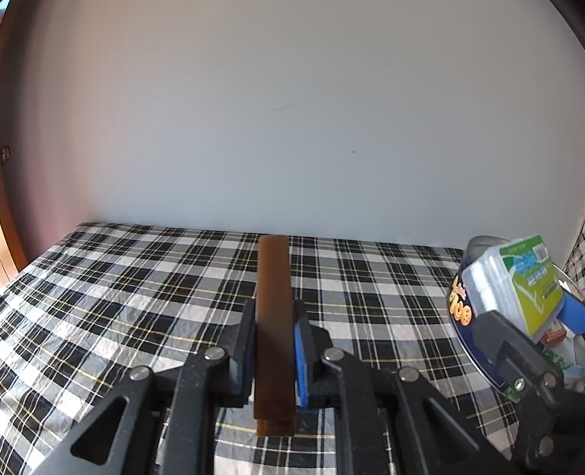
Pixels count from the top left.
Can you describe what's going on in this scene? A dark gripper reaches over a surface covered in black and white checkered cloth, with a long brown object upright between its fingers. A container holding assorted items sits at the right, and a plain pale wall fills the background.
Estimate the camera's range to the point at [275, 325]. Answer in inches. 3.9
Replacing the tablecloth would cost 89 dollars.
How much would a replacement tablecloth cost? 89 dollars
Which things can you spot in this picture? A brown bar, gripper fingers, checkered cloth, a filled container, a wall
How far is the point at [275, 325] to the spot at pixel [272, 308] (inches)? 0.3
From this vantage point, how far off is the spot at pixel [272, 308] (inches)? 4.1
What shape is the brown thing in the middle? Long, narrow and rectangular
